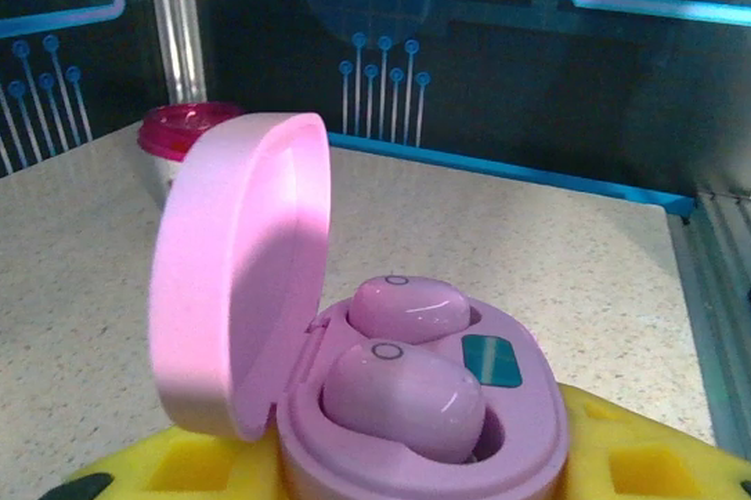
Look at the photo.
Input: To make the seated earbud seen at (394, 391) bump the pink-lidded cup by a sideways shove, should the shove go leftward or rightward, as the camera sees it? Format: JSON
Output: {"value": "leftward"}
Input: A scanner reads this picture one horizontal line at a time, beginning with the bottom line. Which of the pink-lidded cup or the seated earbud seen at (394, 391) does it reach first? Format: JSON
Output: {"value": "the seated earbud"}
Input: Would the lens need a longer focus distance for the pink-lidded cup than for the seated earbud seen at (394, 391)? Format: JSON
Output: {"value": "yes"}
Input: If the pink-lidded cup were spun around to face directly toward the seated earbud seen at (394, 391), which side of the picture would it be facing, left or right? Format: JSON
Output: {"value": "right"}
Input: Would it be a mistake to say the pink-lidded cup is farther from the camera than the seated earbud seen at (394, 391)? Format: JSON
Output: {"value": "no"}
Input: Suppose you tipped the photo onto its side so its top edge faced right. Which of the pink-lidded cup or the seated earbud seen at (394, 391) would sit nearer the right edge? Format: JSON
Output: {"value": "the pink-lidded cup"}
